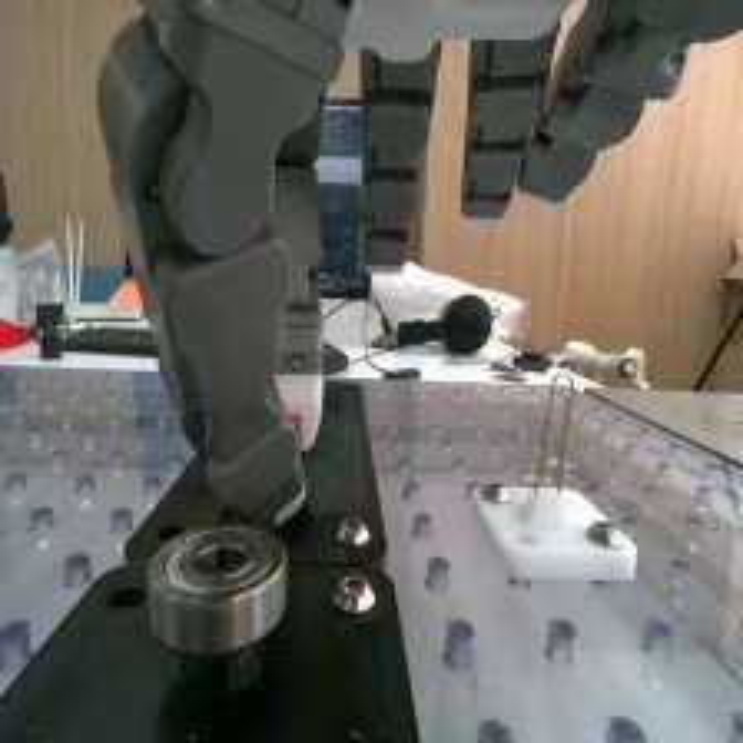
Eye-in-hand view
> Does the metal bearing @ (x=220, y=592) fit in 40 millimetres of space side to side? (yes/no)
yes
